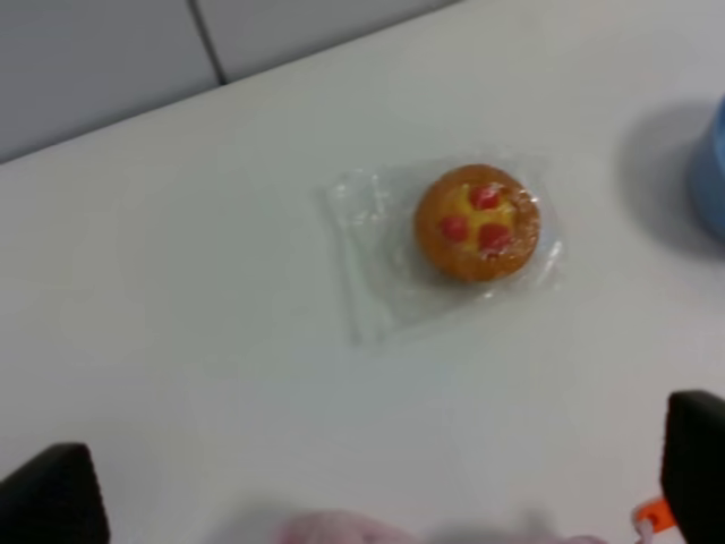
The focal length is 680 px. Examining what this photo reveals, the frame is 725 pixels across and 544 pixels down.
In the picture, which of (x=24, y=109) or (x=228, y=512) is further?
(x=24, y=109)

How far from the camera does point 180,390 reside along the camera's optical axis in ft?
1.310

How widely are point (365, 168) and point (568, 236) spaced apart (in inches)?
5.29

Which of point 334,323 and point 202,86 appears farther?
point 202,86

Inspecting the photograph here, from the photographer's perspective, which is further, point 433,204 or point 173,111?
point 173,111

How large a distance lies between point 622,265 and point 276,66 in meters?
0.277

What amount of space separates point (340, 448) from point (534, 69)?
0.920 ft

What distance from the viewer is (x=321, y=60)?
0.486 metres

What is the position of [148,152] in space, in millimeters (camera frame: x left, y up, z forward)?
(148, 83, 467)

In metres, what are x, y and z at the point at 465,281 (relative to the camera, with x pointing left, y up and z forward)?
(-0.057, -0.003, 0.409)

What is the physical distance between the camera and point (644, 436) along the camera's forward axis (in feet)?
1.204

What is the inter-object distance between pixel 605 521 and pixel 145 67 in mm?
397

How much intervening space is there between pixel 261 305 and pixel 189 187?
99mm

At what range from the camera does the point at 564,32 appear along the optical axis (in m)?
0.478

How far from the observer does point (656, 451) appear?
364 mm

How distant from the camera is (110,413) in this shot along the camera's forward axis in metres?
0.397

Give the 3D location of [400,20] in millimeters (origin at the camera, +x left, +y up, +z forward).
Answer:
(-23, 184, 500)

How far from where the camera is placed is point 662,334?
38.9cm

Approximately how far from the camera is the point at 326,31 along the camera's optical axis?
493 mm

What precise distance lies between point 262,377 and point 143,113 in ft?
0.698

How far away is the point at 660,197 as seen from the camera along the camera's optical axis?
42.4cm
